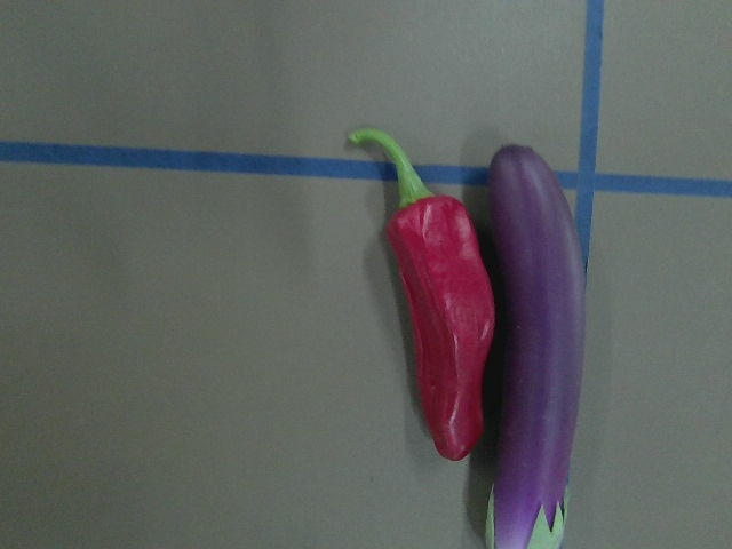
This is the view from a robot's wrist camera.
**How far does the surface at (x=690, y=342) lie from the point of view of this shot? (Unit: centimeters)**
32

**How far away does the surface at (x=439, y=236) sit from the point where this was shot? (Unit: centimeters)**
27

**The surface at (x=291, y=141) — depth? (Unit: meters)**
0.28

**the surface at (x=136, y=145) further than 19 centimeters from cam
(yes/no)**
Yes

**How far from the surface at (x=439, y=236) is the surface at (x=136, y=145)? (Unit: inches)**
6

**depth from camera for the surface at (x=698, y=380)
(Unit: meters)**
0.33

